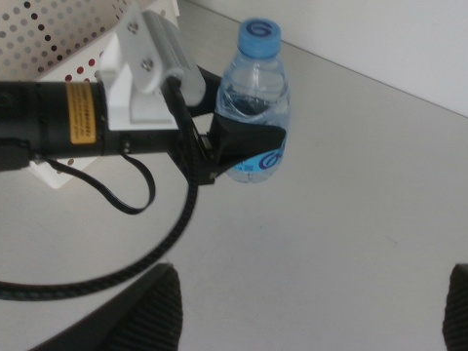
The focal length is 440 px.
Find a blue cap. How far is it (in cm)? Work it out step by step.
Position in the image: (259, 30)
Opposite edges: (238, 39), (280, 39)
Size in pixels = 280 - 238 = 42 px
Actual size ≈ 2.9 cm
Depth = focal length * actual size / size in pixels = 440 * 2.9 / 42 = 30.4 cm
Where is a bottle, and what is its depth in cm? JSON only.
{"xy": [253, 91], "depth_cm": 32.4}
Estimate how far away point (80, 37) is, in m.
0.656
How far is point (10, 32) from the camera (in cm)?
56.9
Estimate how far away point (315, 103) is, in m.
0.611
